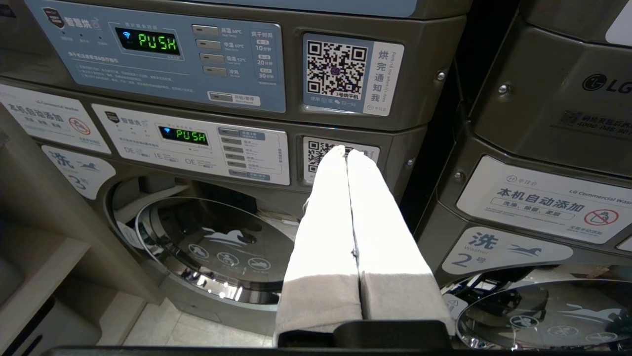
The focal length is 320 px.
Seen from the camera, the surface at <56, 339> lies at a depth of 91.8 cm.
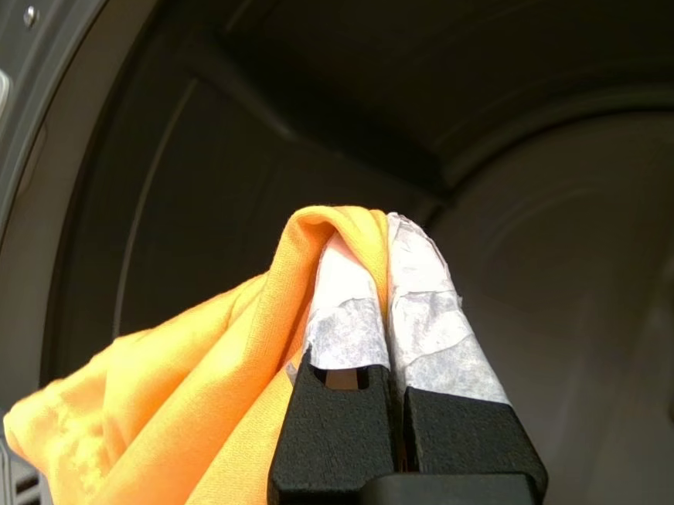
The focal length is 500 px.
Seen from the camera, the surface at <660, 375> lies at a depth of 63.2 cm.
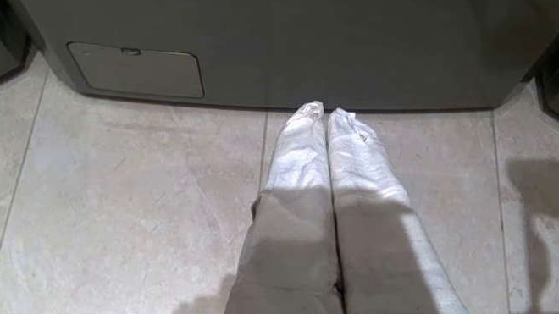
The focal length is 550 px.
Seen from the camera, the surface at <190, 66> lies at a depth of 70.7 cm.
